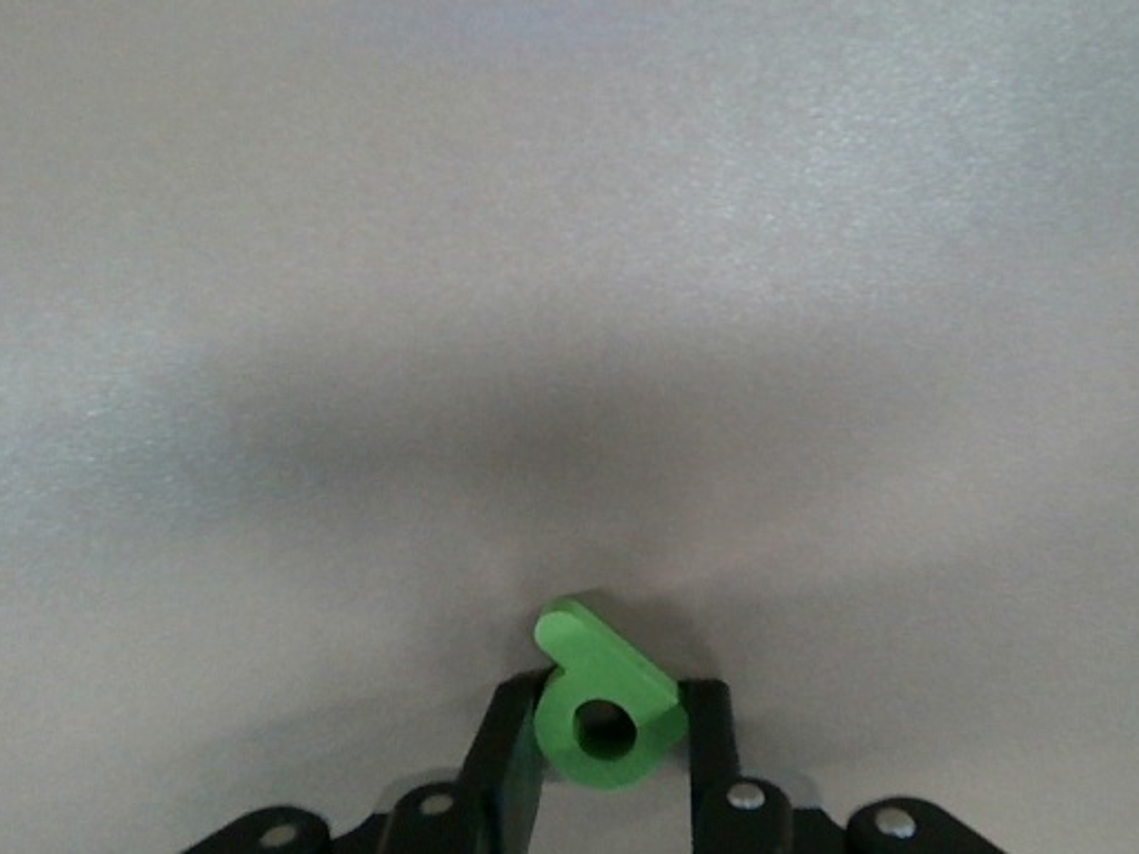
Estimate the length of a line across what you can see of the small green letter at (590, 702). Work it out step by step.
Real size ≈ 2.4 cm
Opposite edges: (544, 758), (637, 646)
Apparent size = sqrt((637 - 544)^2 + (758 - 646)^2) = 146 px
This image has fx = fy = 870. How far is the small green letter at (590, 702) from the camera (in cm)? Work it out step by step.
Distance = focal length * real size / apparent size = 870 * 2.4 / 146 = 14.3 cm
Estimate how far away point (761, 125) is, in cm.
14.1
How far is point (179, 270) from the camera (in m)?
0.145
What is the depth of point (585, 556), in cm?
15.1
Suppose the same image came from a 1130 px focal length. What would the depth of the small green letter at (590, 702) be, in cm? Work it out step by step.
Distance = focal length * real size / apparent size = 1130 * 2.4 / 146 = 18.6 cm
